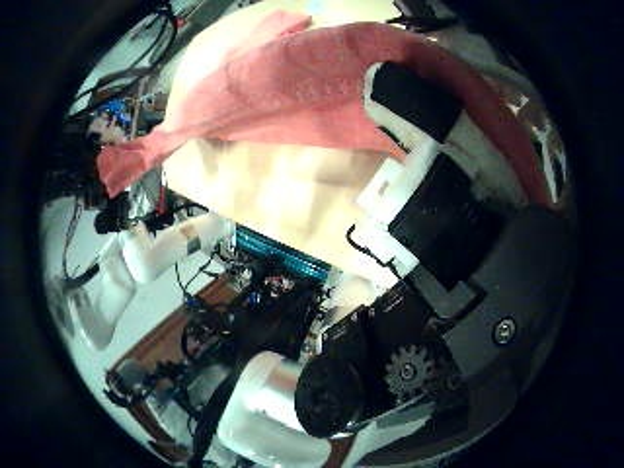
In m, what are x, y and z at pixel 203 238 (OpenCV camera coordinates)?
(-0.292, 0.025, 0.363)

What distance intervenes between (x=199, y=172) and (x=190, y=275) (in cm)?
170.3

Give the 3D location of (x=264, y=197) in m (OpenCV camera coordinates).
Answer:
(-0.095, -0.071, 0.313)

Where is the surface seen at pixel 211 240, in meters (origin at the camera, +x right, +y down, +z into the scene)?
(-0.285, 0.032, 0.392)

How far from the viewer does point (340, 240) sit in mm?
284

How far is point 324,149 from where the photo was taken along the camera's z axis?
0.231 meters

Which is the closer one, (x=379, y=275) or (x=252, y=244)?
(x=379, y=275)

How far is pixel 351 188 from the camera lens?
23.9 centimetres

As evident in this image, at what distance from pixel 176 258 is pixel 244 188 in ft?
0.818

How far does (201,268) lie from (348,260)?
0.378 metres

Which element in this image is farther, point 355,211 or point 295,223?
point 295,223

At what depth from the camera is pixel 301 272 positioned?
420mm

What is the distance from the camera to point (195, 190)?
15.95 inches

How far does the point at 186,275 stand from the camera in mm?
1421

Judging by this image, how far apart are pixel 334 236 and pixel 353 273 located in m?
0.095

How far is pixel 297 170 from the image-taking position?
0.263 metres

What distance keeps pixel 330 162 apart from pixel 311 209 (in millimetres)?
94

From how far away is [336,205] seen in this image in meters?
0.261

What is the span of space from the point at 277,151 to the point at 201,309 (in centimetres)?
33.9

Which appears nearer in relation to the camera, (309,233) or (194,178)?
(309,233)

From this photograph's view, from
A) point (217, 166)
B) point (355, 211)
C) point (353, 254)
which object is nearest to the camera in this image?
point (355, 211)

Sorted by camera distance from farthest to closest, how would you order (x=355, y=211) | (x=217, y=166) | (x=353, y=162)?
(x=217, y=166) → (x=355, y=211) → (x=353, y=162)

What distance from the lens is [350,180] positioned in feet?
0.773
